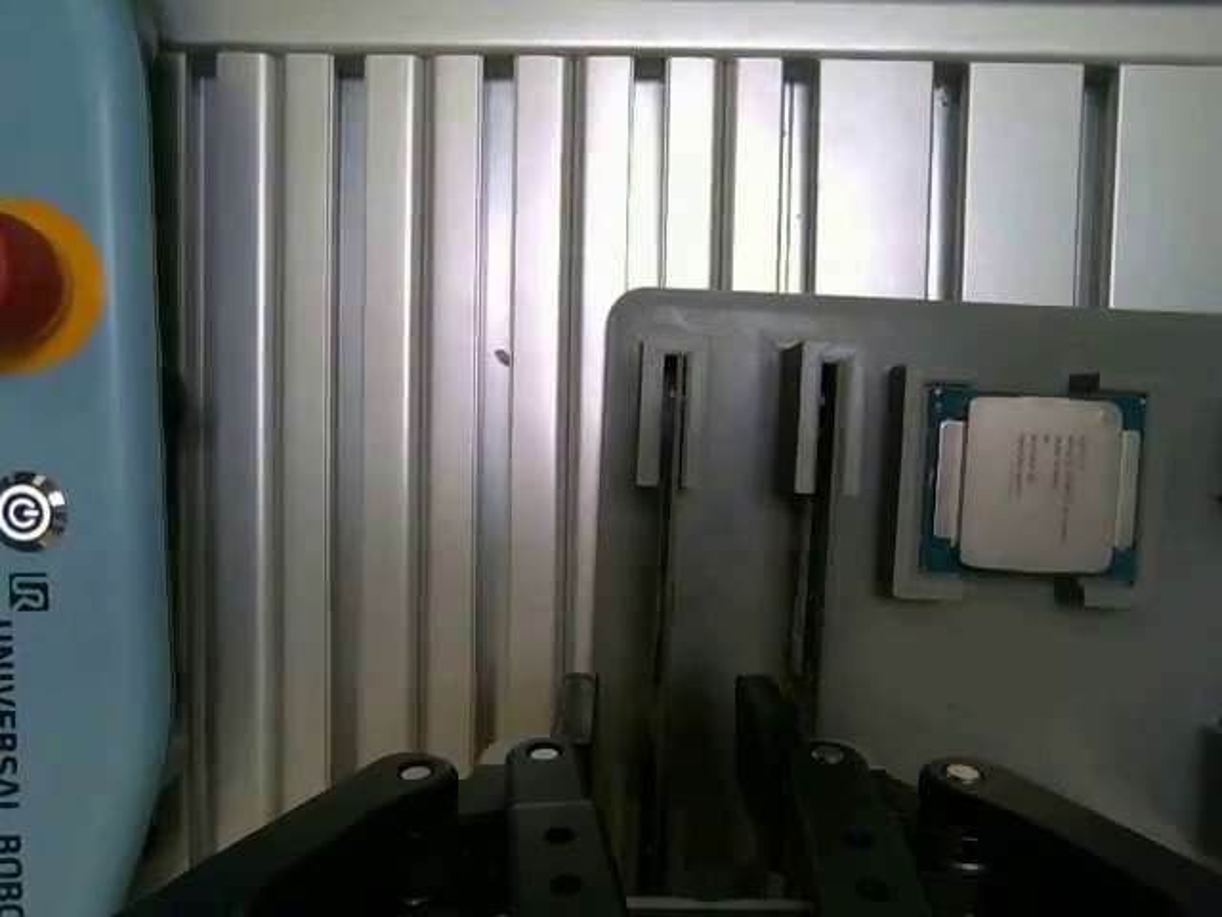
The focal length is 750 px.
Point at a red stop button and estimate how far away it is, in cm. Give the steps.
Location: (31, 276)
Edges: (32, 228), (32, 348)
Size in pixels = 348 - 228 = 120 px
Physical size ≈ 2.5 cm
Depth = focal length · physical size / size in pixels = 750 · 2.5 / 120 = 15.6 cm
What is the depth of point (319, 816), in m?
0.087
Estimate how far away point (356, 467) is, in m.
0.205
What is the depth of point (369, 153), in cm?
20.1
